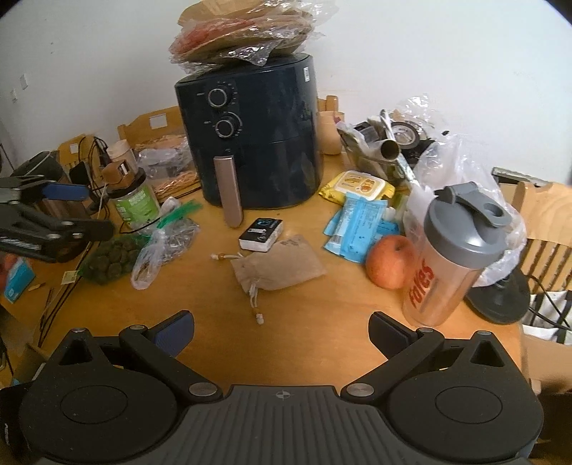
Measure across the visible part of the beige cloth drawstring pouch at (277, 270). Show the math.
True span ≈ 12.2 cm
Edges: (243, 289), (314, 251)
Span in the image = √((314 - 243)² + (289 - 251)²) = 81 px
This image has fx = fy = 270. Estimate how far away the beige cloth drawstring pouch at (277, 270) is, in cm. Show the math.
Distance from the camera = focal length · true span / span in the image = 270 · 12.2 / 81 = 40.7 cm
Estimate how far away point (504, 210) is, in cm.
17.4
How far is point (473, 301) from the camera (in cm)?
30.4
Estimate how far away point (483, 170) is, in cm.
32.7
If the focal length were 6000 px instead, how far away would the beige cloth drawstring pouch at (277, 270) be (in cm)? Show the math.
Distance from the camera = focal length · true span / span in the image = 6000 · 12.2 / 81 = 903.7 cm
